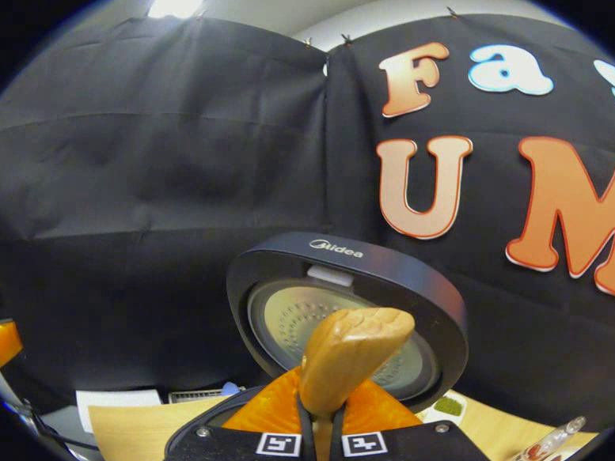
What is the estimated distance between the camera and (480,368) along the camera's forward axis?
0.407 metres

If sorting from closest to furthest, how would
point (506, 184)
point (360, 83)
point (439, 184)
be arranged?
point (506, 184) < point (439, 184) < point (360, 83)

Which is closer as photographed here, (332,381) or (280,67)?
(332,381)

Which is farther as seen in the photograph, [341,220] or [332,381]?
[341,220]

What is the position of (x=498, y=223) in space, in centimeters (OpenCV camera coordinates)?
(38.7, -2.6, 41.2)

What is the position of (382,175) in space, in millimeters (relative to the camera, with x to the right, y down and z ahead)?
(197, -170, 640)

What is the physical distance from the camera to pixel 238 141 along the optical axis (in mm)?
869

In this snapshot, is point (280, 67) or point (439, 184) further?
point (280, 67)

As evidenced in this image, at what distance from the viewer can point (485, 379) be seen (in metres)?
0.388

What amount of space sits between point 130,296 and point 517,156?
121.2 cm

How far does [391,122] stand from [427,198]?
0.256 m

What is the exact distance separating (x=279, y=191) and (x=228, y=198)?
20.4cm

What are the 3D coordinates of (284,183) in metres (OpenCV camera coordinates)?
(-0.076, -0.175, 0.821)

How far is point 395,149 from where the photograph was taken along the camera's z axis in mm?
599

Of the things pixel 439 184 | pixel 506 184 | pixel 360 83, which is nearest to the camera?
pixel 506 184

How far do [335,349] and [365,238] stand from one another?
645mm

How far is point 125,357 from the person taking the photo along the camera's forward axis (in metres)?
0.676

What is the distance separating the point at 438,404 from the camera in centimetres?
35.9

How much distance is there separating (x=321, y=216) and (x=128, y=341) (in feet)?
2.958

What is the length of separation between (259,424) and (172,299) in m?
0.938

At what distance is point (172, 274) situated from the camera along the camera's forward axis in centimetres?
81.6

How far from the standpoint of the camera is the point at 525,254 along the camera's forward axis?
36.2cm

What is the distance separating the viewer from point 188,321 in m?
0.893
